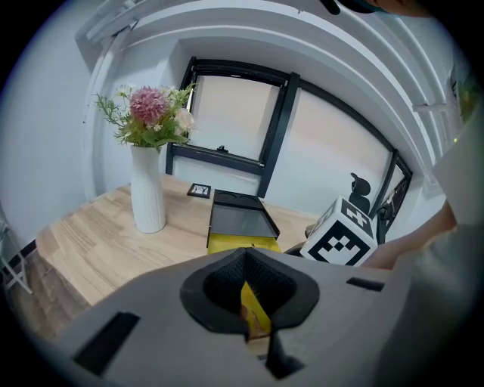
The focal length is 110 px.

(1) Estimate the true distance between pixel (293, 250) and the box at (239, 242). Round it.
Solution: About 17cm apart.
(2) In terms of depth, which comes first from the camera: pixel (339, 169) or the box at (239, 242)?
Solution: The box at (239, 242).
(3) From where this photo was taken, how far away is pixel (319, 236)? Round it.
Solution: 11cm from the camera.
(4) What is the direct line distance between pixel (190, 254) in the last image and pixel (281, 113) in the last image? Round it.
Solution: 103cm
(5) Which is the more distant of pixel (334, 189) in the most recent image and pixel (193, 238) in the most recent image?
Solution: Pixel (334, 189) in the most recent image sits farther back.
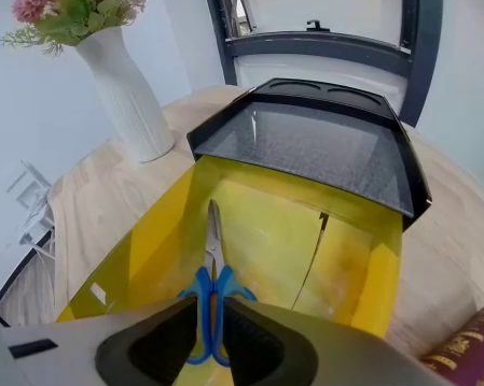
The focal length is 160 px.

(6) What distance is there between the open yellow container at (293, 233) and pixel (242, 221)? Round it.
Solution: Just about 5cm.
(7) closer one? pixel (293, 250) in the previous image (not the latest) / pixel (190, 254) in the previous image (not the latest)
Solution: I'd say pixel (293, 250) in the previous image (not the latest).
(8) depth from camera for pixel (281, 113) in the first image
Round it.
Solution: Maybe 77cm.
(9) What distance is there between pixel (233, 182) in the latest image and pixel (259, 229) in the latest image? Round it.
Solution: About 7cm.
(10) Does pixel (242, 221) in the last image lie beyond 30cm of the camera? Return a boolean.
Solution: False
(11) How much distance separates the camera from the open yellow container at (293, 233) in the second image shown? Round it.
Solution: It's roughly 15cm from the lens.
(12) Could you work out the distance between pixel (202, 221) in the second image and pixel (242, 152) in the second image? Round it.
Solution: About 8cm apart.
